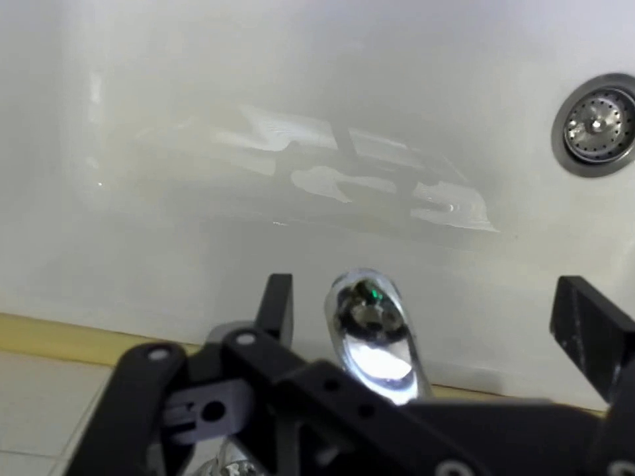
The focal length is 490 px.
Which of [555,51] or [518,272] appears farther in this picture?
[518,272]

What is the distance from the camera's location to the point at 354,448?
0.253ft

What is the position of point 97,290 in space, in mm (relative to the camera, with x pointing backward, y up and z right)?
(-431, -46, -193)

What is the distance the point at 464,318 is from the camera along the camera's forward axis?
52.1 cm

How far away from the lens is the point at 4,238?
42.0cm

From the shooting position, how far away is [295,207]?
542 millimetres

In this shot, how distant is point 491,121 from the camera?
1.671 ft

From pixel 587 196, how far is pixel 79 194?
0.550 metres

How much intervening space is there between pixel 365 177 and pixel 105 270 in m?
0.277

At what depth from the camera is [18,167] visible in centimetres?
43.4

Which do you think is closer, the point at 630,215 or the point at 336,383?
the point at 336,383

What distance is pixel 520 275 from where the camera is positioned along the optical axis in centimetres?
57.4

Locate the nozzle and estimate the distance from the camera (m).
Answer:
(376, 337), 0.163 m

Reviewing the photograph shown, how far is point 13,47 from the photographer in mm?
395

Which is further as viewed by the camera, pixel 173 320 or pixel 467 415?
pixel 173 320

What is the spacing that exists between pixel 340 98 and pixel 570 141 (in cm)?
25.3

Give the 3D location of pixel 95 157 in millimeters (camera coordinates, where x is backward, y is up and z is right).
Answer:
(-505, 82, -227)

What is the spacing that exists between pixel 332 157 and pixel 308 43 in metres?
0.116
